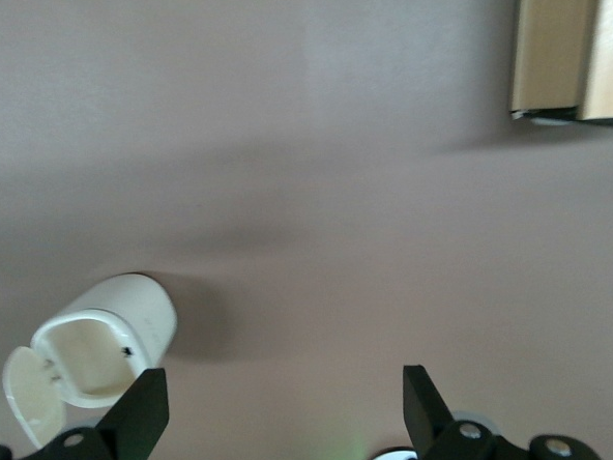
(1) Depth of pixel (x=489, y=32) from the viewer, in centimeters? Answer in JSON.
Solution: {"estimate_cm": 47.2}
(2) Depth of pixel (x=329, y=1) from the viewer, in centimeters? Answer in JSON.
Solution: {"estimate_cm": 47.0}
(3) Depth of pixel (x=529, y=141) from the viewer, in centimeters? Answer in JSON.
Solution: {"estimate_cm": 51.0}
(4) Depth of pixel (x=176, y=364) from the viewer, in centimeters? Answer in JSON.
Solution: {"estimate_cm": 64.5}
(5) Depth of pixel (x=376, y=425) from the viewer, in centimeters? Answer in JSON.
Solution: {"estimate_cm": 66.7}
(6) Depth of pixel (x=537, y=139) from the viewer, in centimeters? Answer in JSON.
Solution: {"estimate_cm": 50.9}
